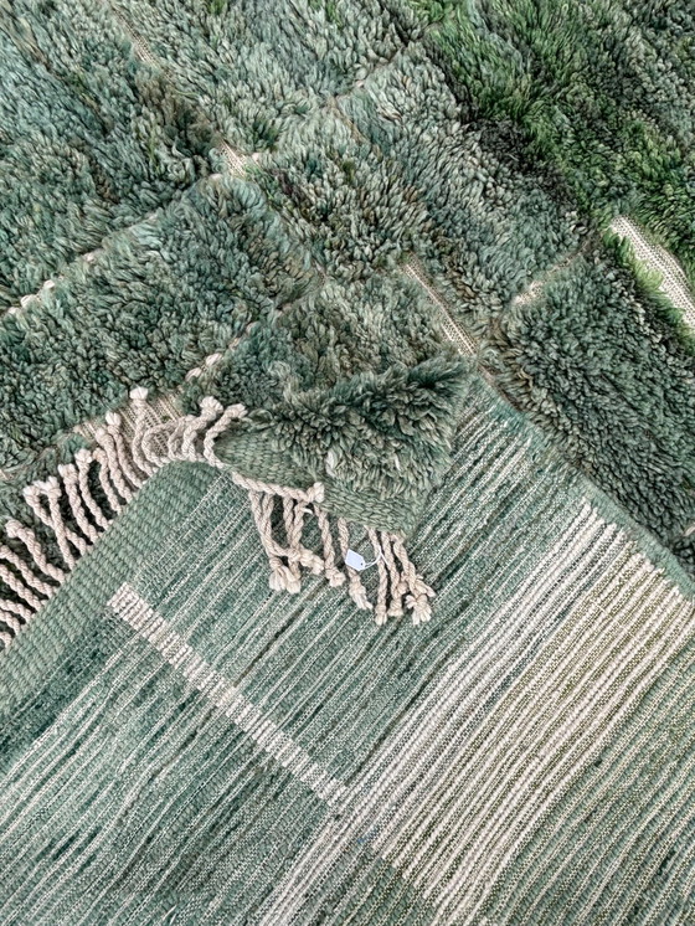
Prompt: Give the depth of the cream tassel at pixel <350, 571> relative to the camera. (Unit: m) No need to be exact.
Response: approximately 1.15 m

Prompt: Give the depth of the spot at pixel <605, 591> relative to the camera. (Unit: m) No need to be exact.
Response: approximately 1.19 m

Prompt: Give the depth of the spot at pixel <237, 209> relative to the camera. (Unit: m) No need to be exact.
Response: approximately 1.16 m

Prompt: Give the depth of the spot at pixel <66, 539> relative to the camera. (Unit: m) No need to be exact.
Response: approximately 1.13 m

